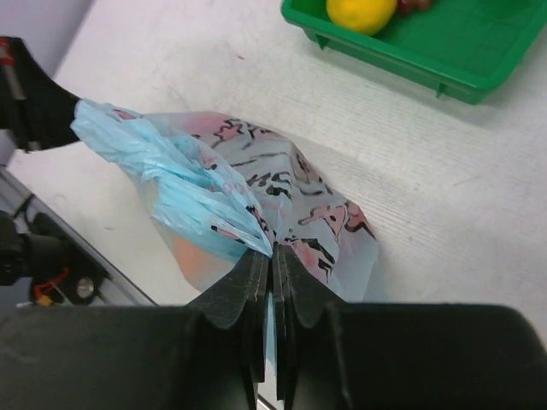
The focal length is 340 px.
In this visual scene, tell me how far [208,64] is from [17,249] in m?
0.356

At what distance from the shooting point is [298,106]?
1.354 ft

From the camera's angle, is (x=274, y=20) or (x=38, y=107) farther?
(x=274, y=20)

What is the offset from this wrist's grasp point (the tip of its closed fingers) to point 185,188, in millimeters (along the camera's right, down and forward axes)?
(-38, -26, 11)

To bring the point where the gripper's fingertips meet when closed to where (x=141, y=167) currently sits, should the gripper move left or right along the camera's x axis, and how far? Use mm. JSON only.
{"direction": "left", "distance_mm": 63}

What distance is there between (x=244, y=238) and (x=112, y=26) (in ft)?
2.099

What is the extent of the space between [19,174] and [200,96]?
413 millimetres

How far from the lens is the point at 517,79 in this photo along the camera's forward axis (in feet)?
1.054

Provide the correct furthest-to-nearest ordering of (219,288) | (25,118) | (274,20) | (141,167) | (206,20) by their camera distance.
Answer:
(206,20) > (274,20) > (25,118) > (141,167) > (219,288)

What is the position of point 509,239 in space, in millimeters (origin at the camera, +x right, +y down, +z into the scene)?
(212, 32, 297)

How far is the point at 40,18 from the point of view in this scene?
2.016 feet

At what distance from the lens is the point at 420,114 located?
35.1cm

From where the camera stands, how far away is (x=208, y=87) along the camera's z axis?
1.571 feet

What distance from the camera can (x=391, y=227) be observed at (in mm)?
340

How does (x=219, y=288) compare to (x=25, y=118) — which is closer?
(x=219, y=288)

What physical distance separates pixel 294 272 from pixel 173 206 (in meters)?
0.082

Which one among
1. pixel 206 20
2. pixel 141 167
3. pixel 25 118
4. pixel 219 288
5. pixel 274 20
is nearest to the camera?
pixel 219 288

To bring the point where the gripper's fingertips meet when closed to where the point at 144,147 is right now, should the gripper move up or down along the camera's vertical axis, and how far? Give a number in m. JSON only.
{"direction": "up", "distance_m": 0.047}

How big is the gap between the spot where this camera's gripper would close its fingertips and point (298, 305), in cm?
7.3

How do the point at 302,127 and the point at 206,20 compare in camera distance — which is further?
the point at 206,20

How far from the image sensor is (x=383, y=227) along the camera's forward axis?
343 mm

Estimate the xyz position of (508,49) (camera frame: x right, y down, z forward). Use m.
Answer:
(0.233, -0.152, 0.327)

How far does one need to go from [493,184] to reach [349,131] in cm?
15.2

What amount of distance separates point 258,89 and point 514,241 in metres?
0.332

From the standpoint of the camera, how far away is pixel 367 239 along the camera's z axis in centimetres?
32.2

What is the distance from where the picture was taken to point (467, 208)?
0.315m

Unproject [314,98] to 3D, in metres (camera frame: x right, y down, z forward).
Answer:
(0.052, -0.127, 0.406)
